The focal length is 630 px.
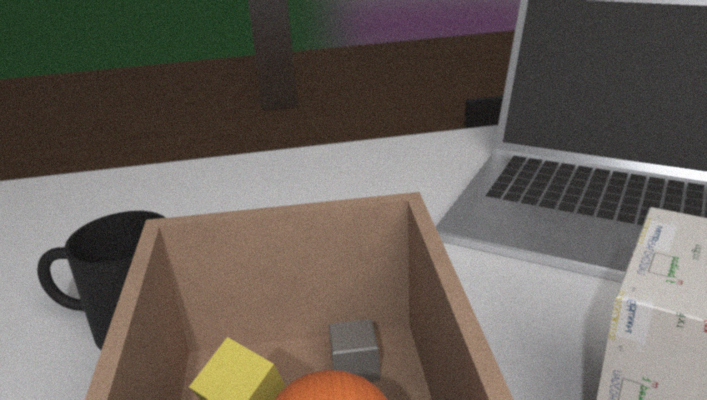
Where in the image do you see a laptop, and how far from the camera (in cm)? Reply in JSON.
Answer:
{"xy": [591, 134], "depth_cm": 73.3}

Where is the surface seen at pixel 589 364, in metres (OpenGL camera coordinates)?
(0.176, -0.123, -0.468)

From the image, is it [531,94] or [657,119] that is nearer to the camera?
[657,119]

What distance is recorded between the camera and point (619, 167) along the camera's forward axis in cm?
72.0

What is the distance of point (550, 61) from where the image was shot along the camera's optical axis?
2.464ft

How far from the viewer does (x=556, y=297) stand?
1.772ft

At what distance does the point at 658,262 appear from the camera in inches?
12.83

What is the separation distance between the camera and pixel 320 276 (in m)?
0.480

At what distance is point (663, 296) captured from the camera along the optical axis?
30.2 centimetres

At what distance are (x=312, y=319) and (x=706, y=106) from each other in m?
0.494

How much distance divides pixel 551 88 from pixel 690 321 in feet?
1.661

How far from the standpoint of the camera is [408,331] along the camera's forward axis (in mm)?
507

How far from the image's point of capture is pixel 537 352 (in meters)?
0.483

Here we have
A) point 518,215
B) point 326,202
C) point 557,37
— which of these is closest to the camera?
point 326,202

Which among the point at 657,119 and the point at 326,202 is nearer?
the point at 326,202

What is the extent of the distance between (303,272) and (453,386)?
15.8cm

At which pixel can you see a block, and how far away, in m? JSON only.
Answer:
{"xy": [355, 348], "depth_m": 0.445}

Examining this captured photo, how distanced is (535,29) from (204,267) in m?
0.511

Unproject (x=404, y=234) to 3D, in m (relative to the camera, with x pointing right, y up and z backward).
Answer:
(0.038, -0.026, -0.471)
